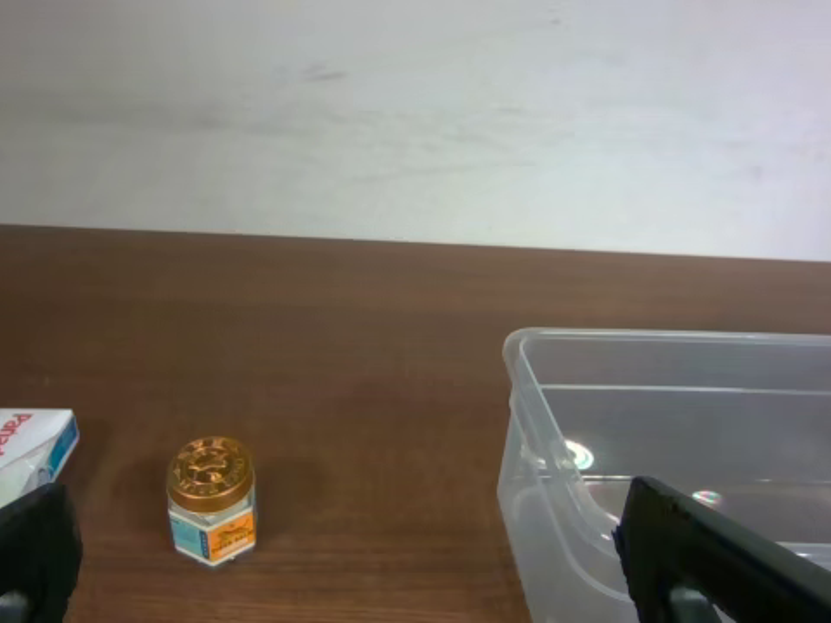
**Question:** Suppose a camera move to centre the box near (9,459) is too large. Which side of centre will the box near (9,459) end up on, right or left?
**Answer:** right

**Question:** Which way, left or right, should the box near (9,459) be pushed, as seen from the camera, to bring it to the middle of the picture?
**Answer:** right

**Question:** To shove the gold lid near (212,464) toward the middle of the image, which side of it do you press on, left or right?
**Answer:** left

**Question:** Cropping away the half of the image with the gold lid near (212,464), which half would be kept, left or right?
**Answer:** right

